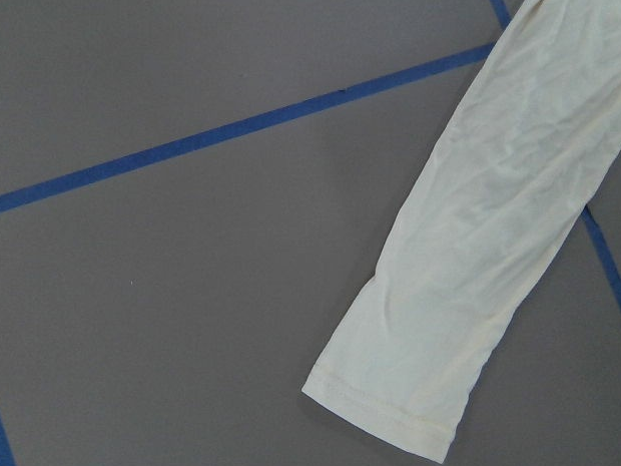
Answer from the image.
the surface at (468, 94) ↔ the surface at (311, 338) distance (centimeters) ... 19.3
the surface at (5, 322) distance from the surface at (322, 135) (centimeters) ... 22.1
Distance (the surface at (8, 346), the surface at (221, 431)) (centimeters) ... 13.3
camera range to the surface at (8, 346) (centimeters) ... 27.0
the surface at (468, 94) depth (centimeters) ... 31.5
lens-to-surface at (311, 338) distance (centimeters) ... 29.1
